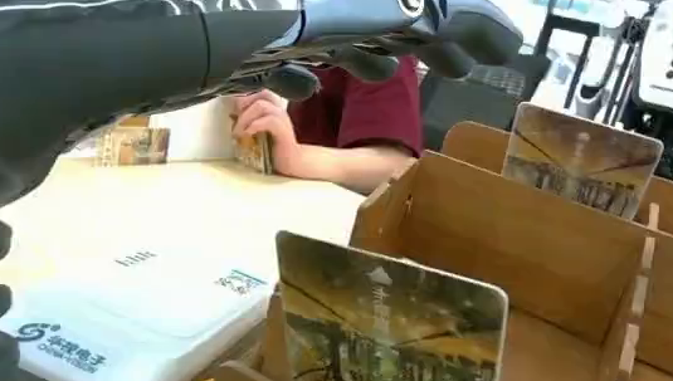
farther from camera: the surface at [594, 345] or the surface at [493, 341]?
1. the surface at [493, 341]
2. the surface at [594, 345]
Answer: 2
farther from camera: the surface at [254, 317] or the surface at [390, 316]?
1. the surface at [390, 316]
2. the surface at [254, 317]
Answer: 2
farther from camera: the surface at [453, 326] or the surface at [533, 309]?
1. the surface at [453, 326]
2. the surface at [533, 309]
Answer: 2
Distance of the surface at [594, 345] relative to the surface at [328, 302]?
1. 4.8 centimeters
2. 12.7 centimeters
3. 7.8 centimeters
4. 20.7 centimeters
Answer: 2
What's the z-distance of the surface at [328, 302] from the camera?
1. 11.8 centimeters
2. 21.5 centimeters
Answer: 1
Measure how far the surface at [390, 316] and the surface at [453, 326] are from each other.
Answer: 1.4 centimeters
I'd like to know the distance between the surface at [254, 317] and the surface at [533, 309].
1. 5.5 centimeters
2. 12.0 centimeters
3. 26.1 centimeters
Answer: 2
